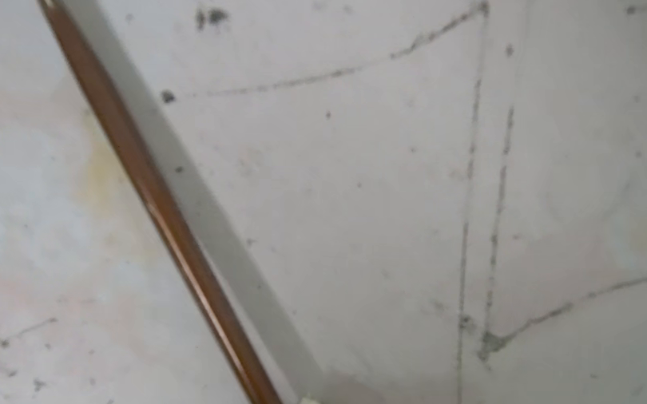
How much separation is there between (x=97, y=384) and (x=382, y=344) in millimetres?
55

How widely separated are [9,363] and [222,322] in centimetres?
4.2

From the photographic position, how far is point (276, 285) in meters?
0.098

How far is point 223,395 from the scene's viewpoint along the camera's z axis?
10.0 cm

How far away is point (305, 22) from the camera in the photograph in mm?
95

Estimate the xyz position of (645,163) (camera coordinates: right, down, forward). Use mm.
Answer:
(59, -6, 100)

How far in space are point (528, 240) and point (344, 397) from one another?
44 millimetres

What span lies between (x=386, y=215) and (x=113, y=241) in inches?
1.94

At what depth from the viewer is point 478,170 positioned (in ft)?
0.324

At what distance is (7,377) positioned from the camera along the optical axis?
3.81 inches

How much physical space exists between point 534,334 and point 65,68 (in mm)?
96

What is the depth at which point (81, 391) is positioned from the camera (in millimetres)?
98

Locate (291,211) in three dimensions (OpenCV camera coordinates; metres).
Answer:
(-0.006, 0.002, 0.097)

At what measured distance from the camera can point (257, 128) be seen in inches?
3.77

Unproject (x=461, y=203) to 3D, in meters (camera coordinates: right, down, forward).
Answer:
(0.025, 0.001, 0.099)

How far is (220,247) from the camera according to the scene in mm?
97

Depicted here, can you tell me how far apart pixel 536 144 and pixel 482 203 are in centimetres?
1.4

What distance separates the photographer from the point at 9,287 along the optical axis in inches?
3.76
